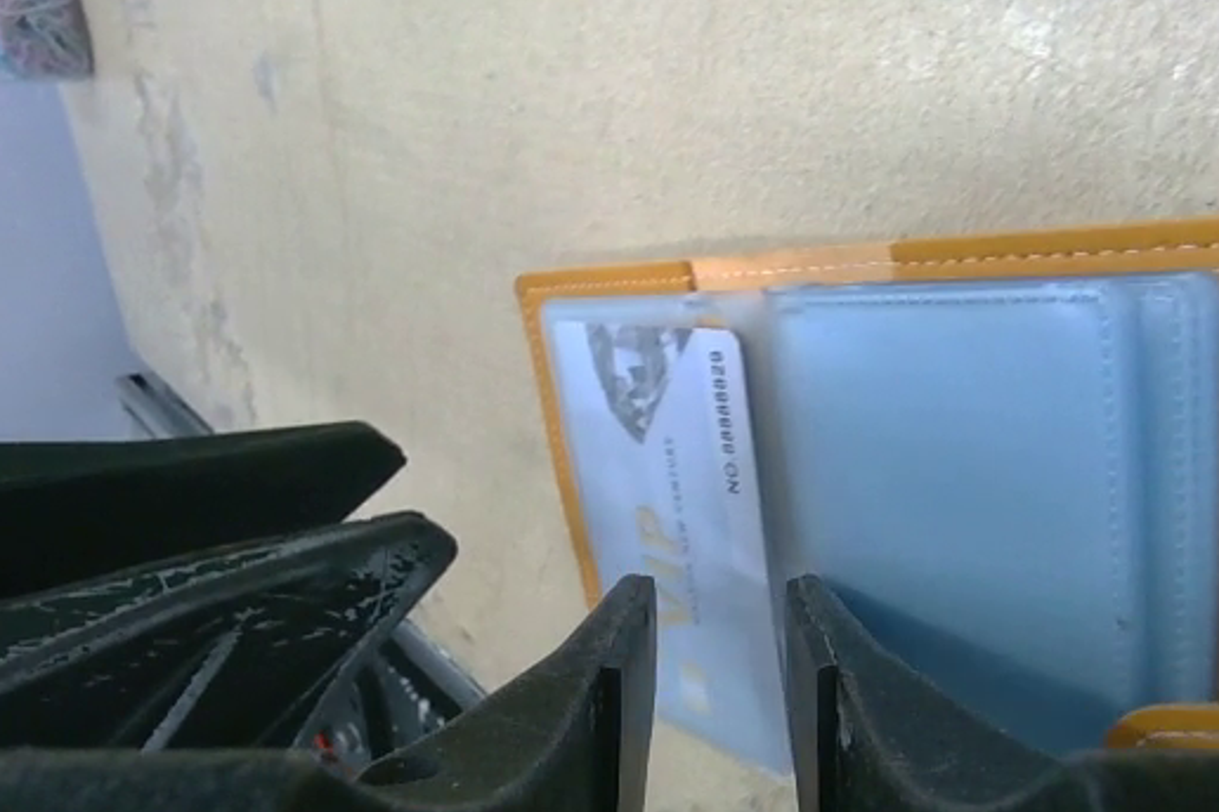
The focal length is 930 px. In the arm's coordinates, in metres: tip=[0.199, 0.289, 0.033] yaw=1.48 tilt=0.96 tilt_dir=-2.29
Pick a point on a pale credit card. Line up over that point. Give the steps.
Pale credit card: at (650, 395)
Spot straight below the gripper: (776, 570)
Offset right in the picture ≈ -0.030 m
Offset up in the picture ≈ 0.024 m
Picture right, in the arm's axes = (cos(yaw), sin(yaw)) = (cos(1.48), sin(1.48)) = (0.091, 0.996)
Picture up, in the arm's axes = (-sin(yaw), cos(yaw)) = (-0.996, 0.091)
Move = offset right * picture right + offset up * picture up = -0.030 * (0.091, 0.996) + 0.024 * (-0.996, 0.091) = (-0.027, -0.028) m
New position = tip + move = (0.199, 0.289) + (-0.027, -0.028) = (0.172, 0.261) m
Distance to move = sqrt((-0.027)^2 + (-0.028)^2) = 0.039 m
Lined up before the move (within 0.02 m)? 0.039 >= 0.02, so no
